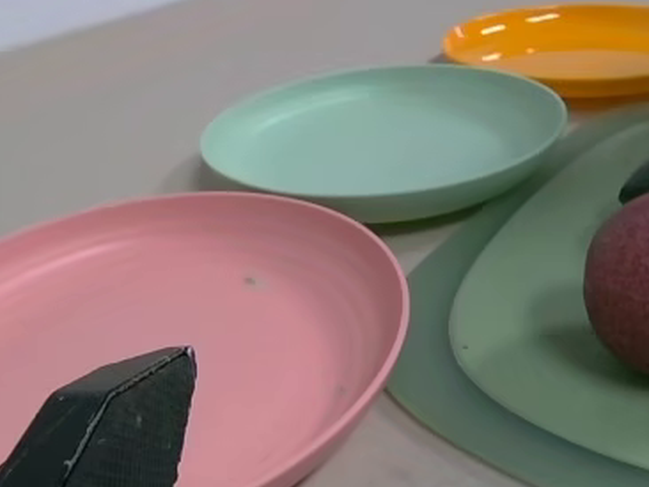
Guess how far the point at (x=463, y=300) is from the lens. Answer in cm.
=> 25.0
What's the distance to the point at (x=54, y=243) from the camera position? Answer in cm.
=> 30.9
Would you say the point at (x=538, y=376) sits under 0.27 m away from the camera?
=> yep
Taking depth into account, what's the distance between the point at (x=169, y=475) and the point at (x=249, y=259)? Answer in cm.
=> 20.3
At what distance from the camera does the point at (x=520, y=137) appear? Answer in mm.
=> 362
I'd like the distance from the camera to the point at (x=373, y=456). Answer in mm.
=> 196
